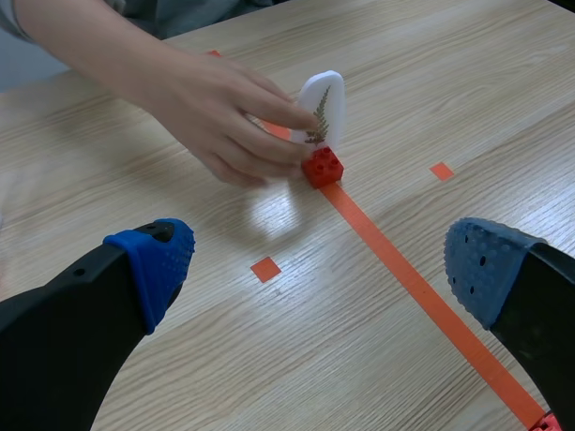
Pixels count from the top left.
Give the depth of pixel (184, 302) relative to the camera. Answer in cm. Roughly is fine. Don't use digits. Thirty-one centimetres.
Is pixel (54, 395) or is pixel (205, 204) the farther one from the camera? Pixel (205, 204).
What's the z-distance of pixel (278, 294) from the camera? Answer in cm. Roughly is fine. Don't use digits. Thirty-two centimetres.
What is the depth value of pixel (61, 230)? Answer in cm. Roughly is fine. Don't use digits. Thirty-five centimetres.
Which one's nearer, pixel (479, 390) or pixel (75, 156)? Pixel (479, 390).
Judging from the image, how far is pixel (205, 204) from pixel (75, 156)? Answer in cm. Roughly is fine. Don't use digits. Sixteen centimetres.
